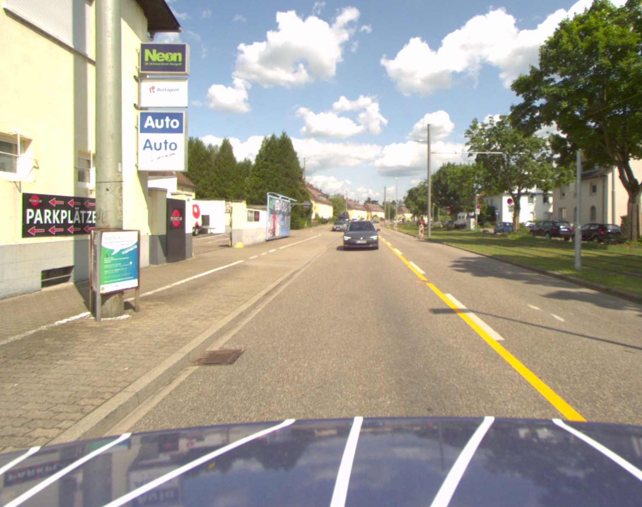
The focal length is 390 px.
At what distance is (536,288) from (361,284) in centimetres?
432

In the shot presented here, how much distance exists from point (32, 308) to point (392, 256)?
11.9m

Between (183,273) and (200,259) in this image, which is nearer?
(183,273)

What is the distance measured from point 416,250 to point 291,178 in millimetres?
37366

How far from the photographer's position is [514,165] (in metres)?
39.0

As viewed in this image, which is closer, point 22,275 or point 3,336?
point 3,336

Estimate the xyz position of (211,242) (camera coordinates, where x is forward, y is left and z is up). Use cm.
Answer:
(2489, 658, 74)

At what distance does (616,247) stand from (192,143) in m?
66.2

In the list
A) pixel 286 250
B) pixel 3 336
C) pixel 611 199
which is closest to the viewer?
pixel 3 336

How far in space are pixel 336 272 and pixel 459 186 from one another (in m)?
47.5

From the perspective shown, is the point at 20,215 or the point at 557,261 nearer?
the point at 20,215

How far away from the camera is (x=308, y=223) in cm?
5981

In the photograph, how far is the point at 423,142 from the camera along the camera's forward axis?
32974 millimetres

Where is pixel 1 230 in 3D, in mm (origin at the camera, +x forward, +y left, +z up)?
(7100, 5298, 426)

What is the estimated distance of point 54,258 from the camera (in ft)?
26.9

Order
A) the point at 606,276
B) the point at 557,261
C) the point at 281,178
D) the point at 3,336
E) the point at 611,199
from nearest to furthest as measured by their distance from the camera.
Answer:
the point at 3,336
the point at 606,276
the point at 557,261
the point at 611,199
the point at 281,178

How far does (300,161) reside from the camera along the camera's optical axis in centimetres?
5620

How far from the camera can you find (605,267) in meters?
12.8

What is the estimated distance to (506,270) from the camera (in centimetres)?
1215

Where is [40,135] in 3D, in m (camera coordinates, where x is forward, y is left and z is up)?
(7.74, 5.21, 2.26)

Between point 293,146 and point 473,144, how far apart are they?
26453mm

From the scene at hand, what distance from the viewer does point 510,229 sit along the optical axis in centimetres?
3905

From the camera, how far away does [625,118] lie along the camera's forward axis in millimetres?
18508
